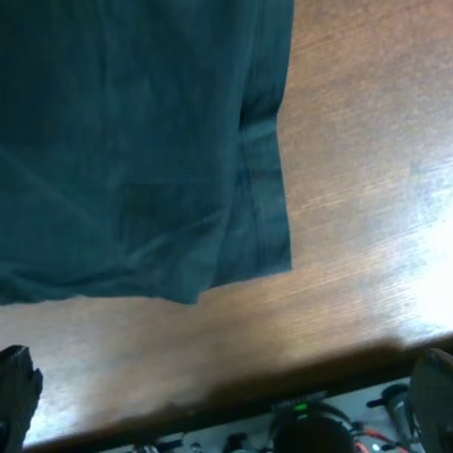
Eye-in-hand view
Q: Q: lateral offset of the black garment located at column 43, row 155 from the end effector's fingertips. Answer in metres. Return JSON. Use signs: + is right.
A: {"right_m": -0.135}
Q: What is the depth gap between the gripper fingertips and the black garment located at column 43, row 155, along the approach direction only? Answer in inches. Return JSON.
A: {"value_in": 9.3}
